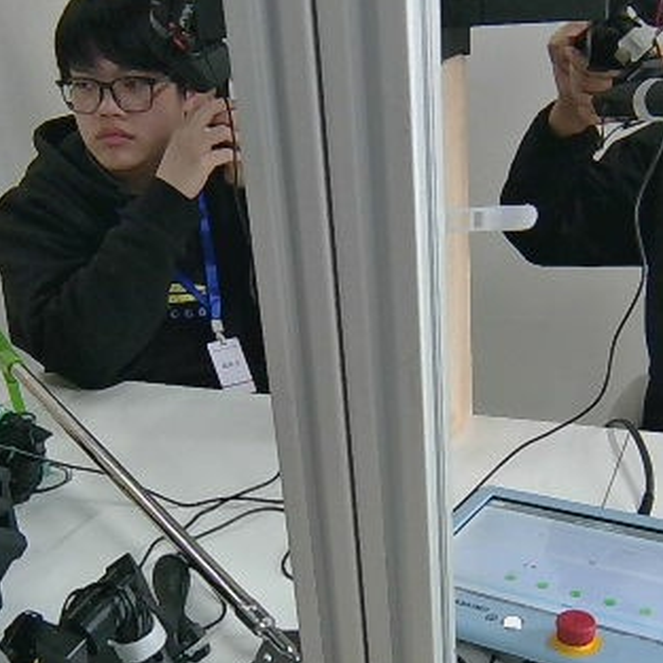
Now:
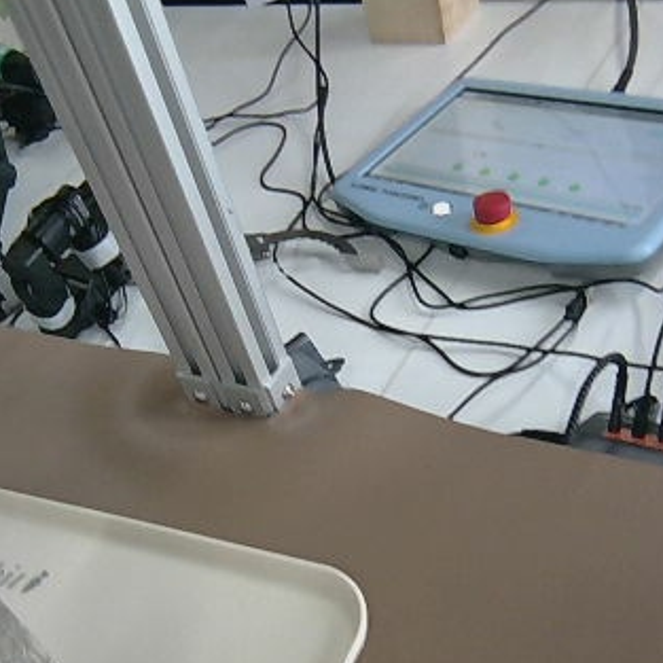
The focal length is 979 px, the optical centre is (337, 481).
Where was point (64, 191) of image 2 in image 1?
[112, 575]
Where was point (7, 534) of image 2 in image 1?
out of view
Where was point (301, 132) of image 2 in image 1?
hidden
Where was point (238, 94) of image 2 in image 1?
[241, 476]
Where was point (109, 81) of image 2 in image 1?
[386, 513]
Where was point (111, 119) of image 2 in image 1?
[369, 551]
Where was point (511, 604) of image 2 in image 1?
out of view
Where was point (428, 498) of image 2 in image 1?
out of view
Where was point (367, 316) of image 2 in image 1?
out of view
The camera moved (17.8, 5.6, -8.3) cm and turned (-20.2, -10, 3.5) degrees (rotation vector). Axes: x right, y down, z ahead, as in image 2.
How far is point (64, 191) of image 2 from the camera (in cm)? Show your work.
In image 1: (112, 575)
Lens distortion: small
With the camera's turn undone = (112, 575) rotated by (20.2, 10, -3.5) degrees = (280, 234)
Parallax in x = 280 - 64 = 216 px
Pixels from centre = 280 - 337 = -57 px
Depth = (focal length × move right - pixels from centre × move ahead) / parallax = (979 × 17.8 - (-57) × (-8.3)) / 216 = (17426.2 - 473.1) / 216 = 16953.1 / 216 = 78.5 cm
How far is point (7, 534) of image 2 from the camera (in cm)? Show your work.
In image 1: out of view, so can't triangulate
Depth by eye ≈ 56.2 cm
